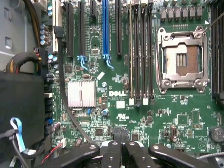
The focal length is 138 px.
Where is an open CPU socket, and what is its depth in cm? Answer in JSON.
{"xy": [182, 60], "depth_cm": 20.8}
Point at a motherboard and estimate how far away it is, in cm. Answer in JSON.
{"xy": [115, 94], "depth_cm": 22.3}
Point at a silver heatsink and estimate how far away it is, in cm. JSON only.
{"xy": [81, 93], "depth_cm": 22.2}
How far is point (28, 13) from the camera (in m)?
0.219
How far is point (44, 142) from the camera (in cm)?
21.2
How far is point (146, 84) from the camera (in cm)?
21.5
